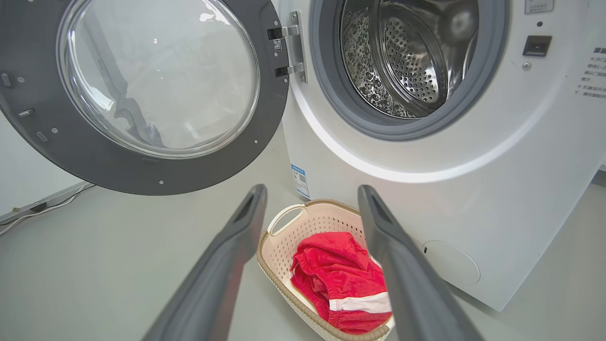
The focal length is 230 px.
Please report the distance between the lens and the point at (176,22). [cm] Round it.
Approximately 33 cm.
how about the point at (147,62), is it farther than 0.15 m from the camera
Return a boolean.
True
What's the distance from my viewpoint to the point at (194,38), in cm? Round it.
Approximately 35 cm.
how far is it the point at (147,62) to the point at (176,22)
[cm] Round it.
Approximately 7 cm.
